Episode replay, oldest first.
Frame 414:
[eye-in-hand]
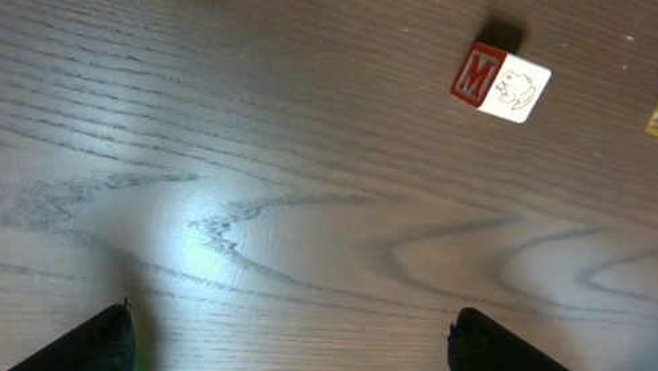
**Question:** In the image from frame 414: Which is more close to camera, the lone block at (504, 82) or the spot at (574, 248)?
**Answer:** The lone block at (504, 82).

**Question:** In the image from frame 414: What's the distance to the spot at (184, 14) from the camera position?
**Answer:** 7.4 inches.

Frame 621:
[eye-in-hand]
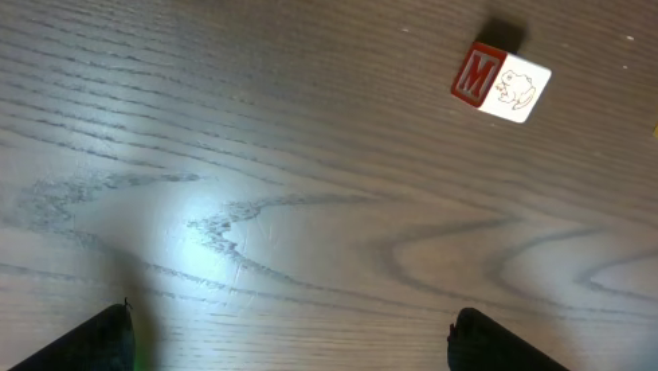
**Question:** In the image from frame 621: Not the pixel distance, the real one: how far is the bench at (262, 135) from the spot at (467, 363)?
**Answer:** 6.4 inches.

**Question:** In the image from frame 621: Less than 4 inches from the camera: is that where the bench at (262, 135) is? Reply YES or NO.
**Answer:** NO.

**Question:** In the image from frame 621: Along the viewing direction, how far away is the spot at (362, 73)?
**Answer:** 9.0 inches.

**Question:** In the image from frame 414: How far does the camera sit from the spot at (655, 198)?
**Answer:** 13.7 inches.

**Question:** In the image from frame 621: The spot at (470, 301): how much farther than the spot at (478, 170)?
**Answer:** 2.4 inches.

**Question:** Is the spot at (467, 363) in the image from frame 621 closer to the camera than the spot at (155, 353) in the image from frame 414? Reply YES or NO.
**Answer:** YES.

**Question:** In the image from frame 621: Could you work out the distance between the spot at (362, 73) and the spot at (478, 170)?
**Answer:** 4.2 inches.

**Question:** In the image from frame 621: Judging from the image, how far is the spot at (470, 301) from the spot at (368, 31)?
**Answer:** 8.9 inches.

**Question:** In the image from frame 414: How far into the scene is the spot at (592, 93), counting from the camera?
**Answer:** 11.0 inches.

